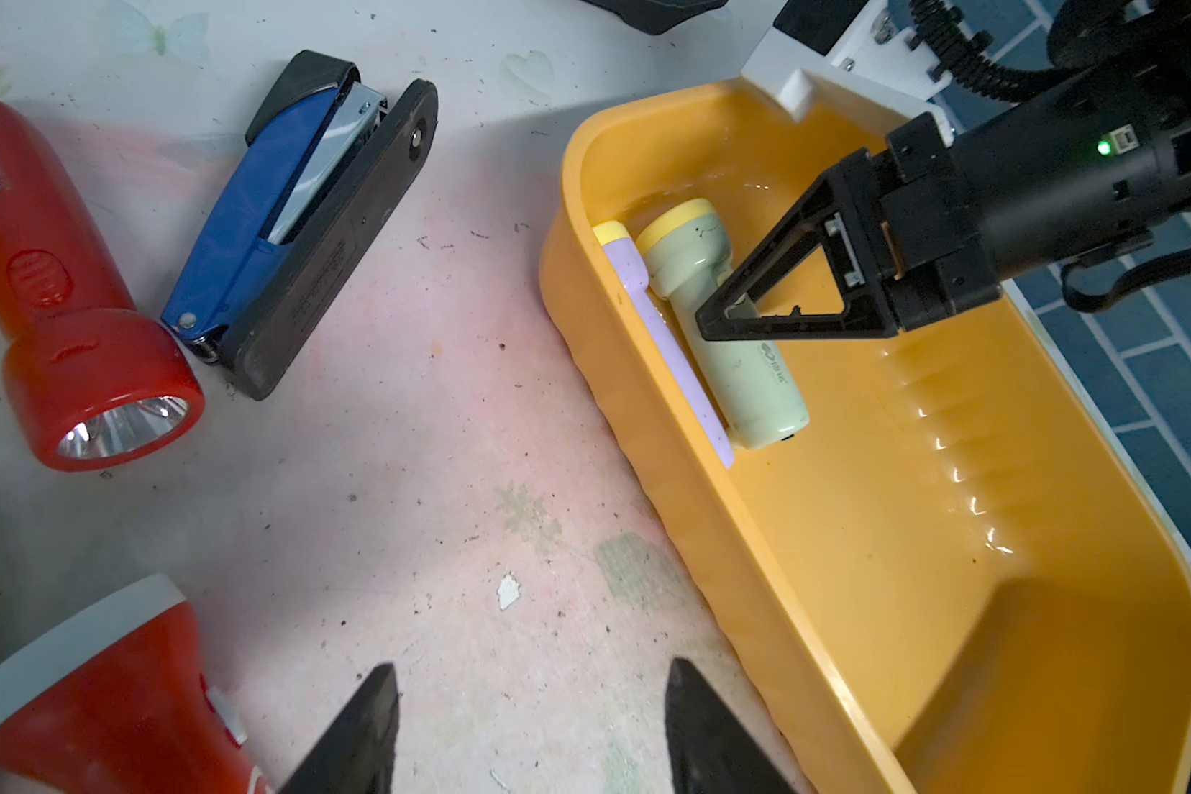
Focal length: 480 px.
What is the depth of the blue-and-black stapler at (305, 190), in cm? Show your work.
Actual size ≈ 13.6 cm
Edge pixels: (196, 354), (372, 90)
Size in pixels = √((372 - 196)² + (354 - 90)²) = 317 px
Distance from the camera = focal length · actual size / size in pixels = 480 · 13.6 / 317 = 20.6 cm
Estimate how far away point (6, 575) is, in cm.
15.4
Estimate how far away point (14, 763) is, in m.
0.118
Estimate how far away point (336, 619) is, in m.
0.181
